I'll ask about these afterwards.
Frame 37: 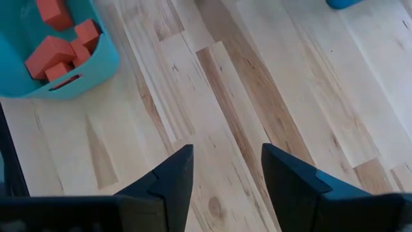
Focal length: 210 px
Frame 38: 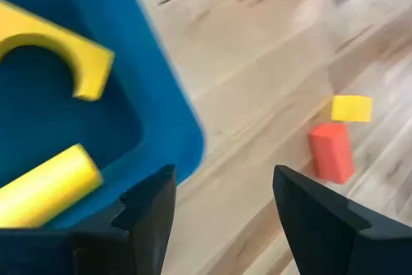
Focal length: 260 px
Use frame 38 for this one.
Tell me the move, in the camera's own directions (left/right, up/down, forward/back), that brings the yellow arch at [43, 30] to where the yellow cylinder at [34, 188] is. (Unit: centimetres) left 1.0 cm / down 8.2 cm / forward 0.8 cm
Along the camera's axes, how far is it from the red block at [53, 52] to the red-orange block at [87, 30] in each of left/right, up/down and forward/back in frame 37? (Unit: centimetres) right 3.9 cm / up 3.7 cm / forward 1.4 cm
